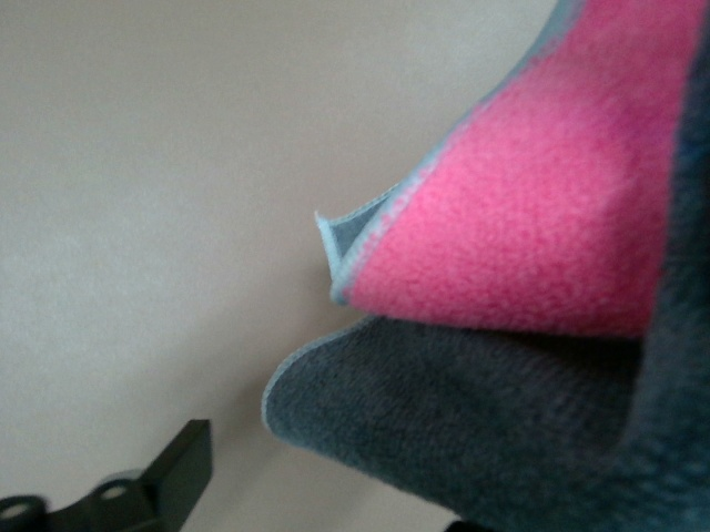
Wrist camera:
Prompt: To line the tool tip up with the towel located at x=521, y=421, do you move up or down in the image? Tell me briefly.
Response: Go up.

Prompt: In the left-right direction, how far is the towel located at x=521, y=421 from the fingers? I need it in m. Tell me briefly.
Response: Should be 0.043 metres right.

